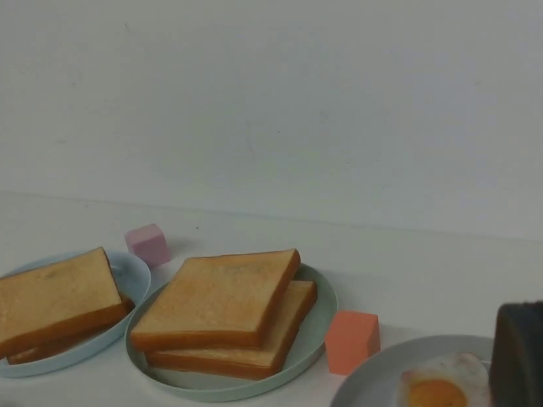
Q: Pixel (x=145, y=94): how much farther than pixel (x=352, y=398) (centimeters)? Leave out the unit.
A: 29.9
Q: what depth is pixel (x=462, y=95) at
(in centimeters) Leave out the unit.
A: 56.5
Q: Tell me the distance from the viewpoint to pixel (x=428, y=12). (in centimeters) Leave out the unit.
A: 54.3
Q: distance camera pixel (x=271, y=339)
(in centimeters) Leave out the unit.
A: 49.0
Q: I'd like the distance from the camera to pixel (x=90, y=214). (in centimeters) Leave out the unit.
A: 82.2
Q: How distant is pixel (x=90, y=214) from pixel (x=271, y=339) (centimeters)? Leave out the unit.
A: 42.5
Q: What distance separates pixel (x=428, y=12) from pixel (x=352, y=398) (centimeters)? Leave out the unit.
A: 34.8
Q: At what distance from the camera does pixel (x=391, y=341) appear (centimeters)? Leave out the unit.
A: 50.1
